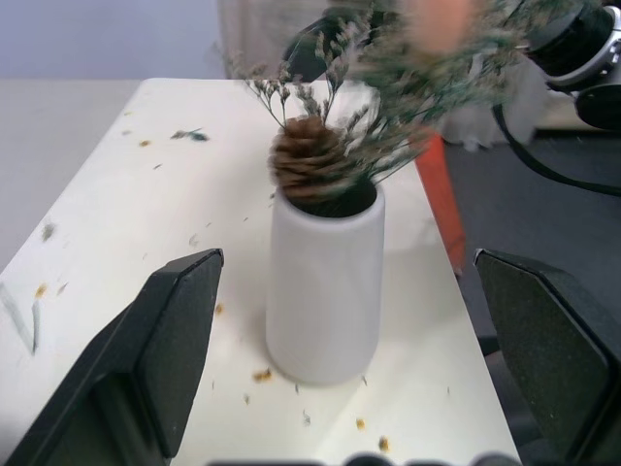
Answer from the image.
- the brown pine cone @ (309, 160) vs the spot at (315, 364) closest: The brown pine cone @ (309, 160)
- the spot at (392, 135) or the spot at (129, 95) in front: The spot at (392, 135)
- distance camera to the spot at (536, 275): 8 centimetres
- the spot at (473, 357) range from camera: 27 centimetres
- the brown pine cone @ (309, 160) to the spot at (536, 275) dist: 10 centimetres
- the spot at (71, 281) distance from viewpoint: 31 centimetres
- the spot at (291, 187) camera depth: 17 centimetres
